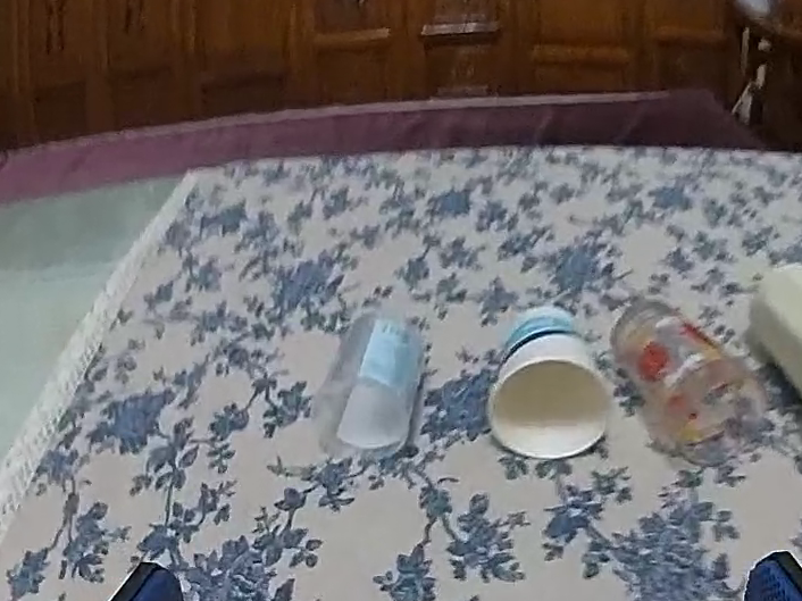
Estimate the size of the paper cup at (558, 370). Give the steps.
Real size: about 9.2 cm
Edges: (536, 458), (572, 316)
Size in the image = sqrt((572 - 536)^2 + (458 - 316)^2) = 146 px
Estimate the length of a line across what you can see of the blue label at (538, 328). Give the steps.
Real size: about 4.6 cm
Edges: (505, 341), (570, 316)
Size in the image = sqrt((570 - 505)^2 + (341 - 316)^2) = 70 px
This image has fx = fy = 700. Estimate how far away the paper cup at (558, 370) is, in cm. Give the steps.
Distance = focal length * real size / size in the image = 700 * 9.2 / 146 = 44.1 cm
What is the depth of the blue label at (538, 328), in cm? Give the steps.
Distance = focal length * real size / size in the image = 700 * 4.6 / 70 = 46.0 cm
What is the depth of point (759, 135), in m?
1.171
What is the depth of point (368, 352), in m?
0.416
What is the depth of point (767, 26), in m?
1.110
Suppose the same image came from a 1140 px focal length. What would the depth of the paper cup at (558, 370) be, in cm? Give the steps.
Distance = focal length * real size / size in the image = 1140 * 9.2 / 146 = 71.8 cm
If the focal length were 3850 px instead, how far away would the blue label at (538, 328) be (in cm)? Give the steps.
Distance = focal length * real size / size in the image = 3850 * 4.6 / 70 = 253.0 cm
